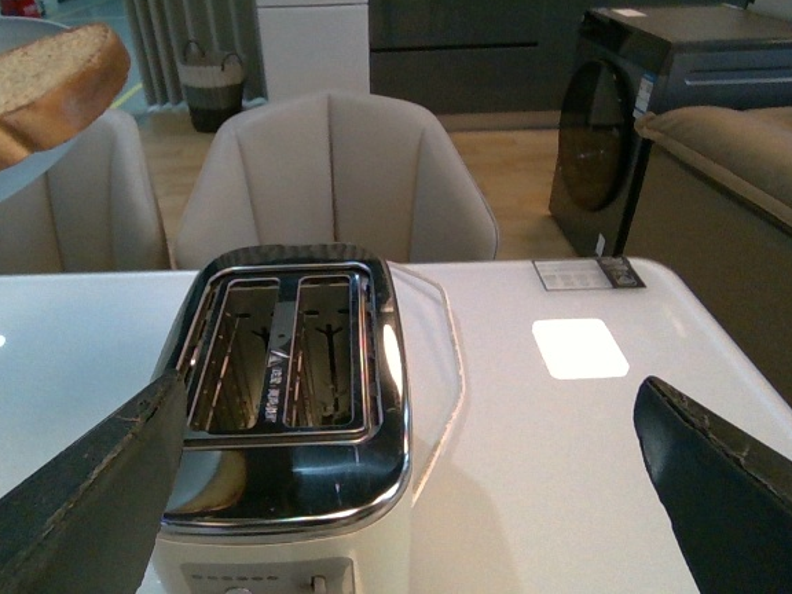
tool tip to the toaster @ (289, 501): 18 cm
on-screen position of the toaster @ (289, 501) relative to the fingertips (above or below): below
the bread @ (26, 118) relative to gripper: left 13 cm, up 2 cm and forward 12 cm
